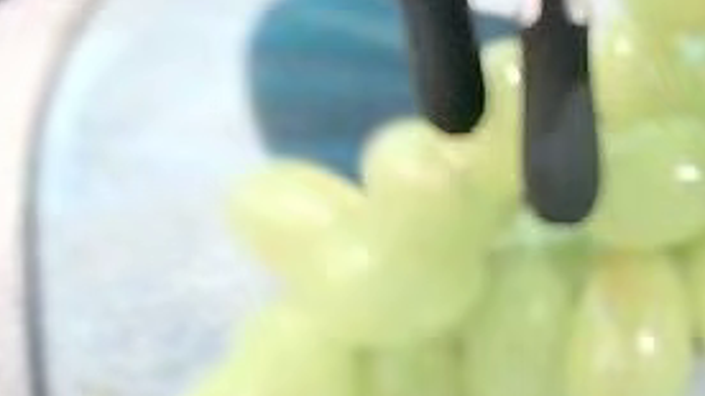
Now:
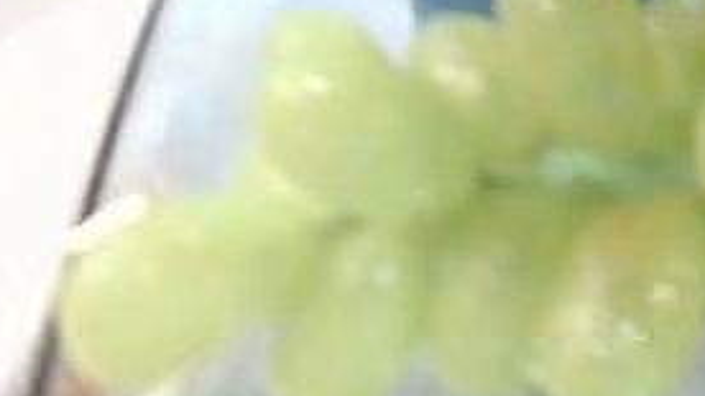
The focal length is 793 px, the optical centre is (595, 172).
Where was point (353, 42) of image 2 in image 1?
[397, 197]
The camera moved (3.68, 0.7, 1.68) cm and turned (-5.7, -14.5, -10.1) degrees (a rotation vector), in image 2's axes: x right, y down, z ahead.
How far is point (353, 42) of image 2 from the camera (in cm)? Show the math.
In image 1: (397, 197)
Lens distortion: small
Corrected for the turn = (397, 197) rotated by (5.7, 14.5, 10.1) degrees = (606, 102)
Disparity in x = 606 - 353 = 253 px
Pixels from centre = 606 - 595 = 11 px
Depth = (focal length * move right - pixels from centre * move ahead) / disparity = (793 * 3.68 - 11 * 1.68) / 253 = (2918.24 - 18.48) / 253 = 2899.76 / 253 = 11.5 cm
